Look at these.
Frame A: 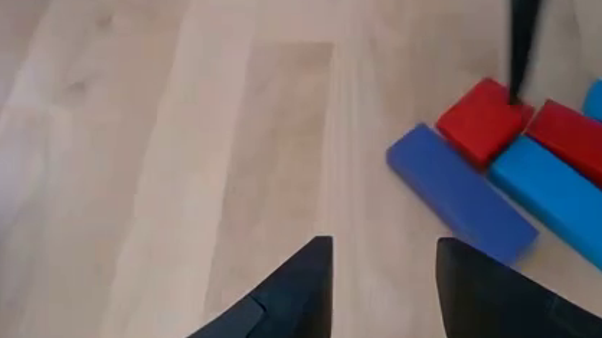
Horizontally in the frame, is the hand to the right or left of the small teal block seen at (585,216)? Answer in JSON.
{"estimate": "left"}
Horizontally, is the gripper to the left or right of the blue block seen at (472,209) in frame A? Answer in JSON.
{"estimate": "left"}
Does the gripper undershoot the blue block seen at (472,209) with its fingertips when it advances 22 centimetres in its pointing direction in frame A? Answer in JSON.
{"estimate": false}
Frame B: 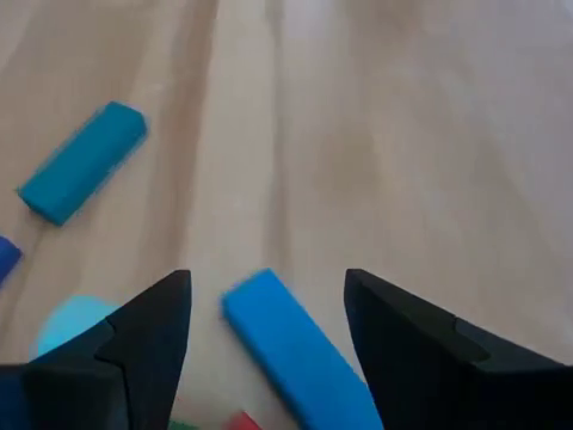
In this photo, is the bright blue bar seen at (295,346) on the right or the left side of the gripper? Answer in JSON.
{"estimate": "right"}
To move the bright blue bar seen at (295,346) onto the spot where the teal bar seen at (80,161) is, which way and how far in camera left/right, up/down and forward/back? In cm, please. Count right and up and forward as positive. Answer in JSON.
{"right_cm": -9.7, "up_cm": 7.4, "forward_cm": 5.2}
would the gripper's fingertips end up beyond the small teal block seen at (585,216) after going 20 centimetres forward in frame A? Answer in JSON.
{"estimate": true}
